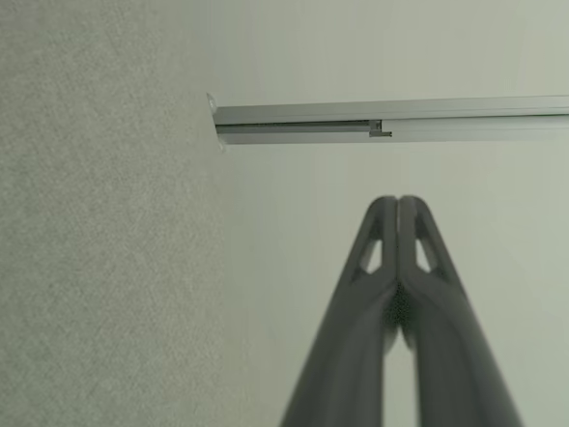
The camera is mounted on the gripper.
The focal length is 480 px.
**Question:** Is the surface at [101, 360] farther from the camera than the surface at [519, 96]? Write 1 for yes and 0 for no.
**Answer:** 0

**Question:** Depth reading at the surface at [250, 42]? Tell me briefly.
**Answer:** Roughly 0.687 m from the viewpoint.

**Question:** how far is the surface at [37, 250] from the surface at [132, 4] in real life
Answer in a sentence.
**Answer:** It comes to 0.160 m.

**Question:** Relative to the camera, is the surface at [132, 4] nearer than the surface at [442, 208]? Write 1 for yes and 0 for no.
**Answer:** 1

